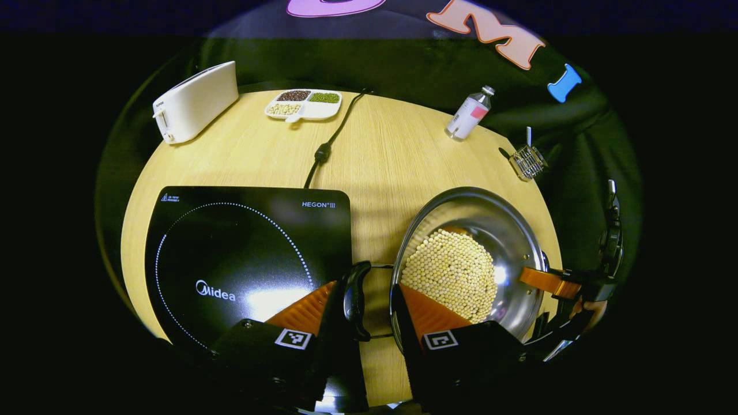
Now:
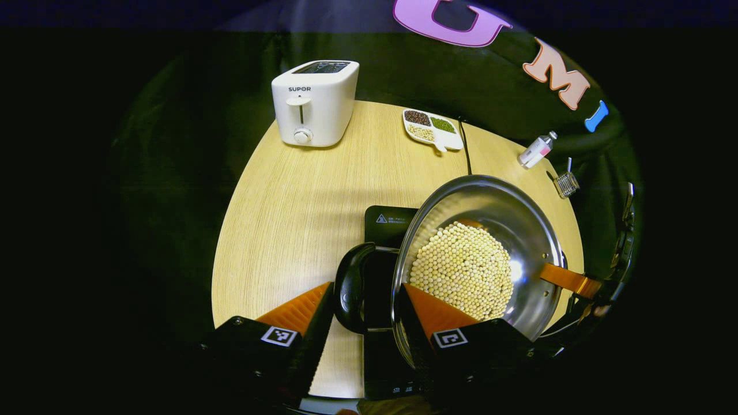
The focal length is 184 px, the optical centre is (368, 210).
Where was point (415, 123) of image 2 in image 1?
[284, 101]
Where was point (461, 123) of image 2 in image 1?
[363, 95]
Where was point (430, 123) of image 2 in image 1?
[305, 98]
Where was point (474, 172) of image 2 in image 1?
[340, 141]
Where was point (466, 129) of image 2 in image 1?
[364, 100]
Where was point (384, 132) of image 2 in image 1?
[247, 117]
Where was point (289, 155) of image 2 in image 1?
[167, 152]
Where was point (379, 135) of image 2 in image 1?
[239, 121]
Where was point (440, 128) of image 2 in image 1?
[316, 101]
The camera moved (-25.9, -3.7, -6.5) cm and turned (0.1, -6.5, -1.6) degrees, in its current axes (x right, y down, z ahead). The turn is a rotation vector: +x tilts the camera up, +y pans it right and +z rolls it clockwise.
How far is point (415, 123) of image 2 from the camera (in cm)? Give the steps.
Match in image 1: (284, 101)
Lens distortion: too large to triangulate
Depth: about 40.1 cm
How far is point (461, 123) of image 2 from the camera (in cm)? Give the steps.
Match in image 1: (363, 95)
Lens distortion: too large to triangulate
Depth: about 48.1 cm
